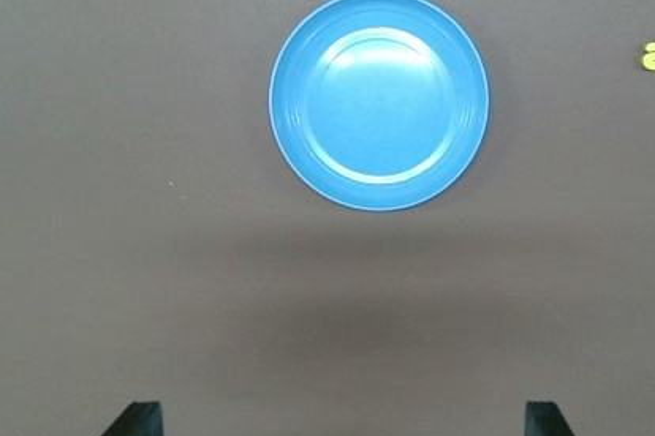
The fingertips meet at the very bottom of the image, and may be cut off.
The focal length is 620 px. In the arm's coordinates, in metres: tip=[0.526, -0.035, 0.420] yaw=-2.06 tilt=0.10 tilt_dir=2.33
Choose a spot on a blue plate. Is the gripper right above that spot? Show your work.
Blue plate: at (377, 81)
Going straight down, the gripper lands at: (387, 171)
Offset right in the image ≈ -0.008 m
Offset up in the image ≈ 0.083 m
Image right, in the arm's axes = (cos(yaw), sin(yaw)) = (cos(-2.06), sin(-2.06)) = (-0.470, -0.883)
Image up, in the arm's axes = (-sin(yaw), cos(yaw)) = (0.883, -0.470)
Move = offset right × image right + offset up × image up = -0.008 × (-0.470, -0.883) + 0.083 × (0.883, -0.470) = (0.077, -0.032) m
Target = tip + move = (0.526, -0.035) + (0.077, -0.032) = (0.603, -0.067) m
Distance to move = √(0.077² + (-0.032)²) = 0.083 m
Lined up (within 0.02 m)? 0.083 ≥ 0.02, so no
